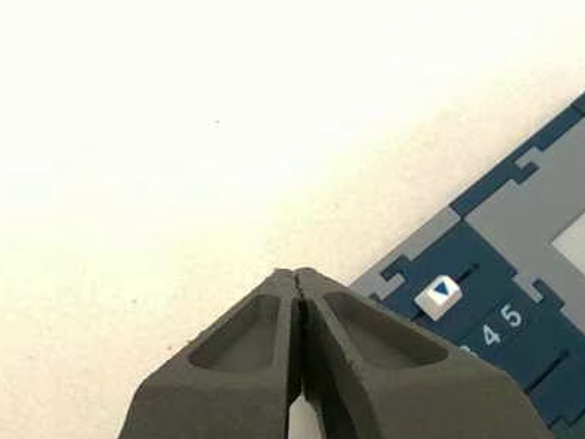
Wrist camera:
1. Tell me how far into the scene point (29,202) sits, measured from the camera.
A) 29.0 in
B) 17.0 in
B
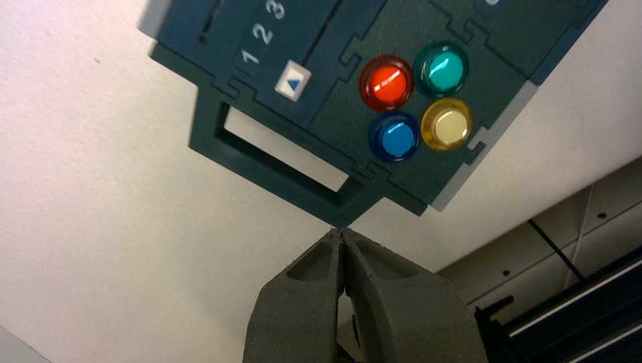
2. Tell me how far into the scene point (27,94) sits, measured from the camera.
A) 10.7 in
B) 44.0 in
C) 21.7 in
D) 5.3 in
A
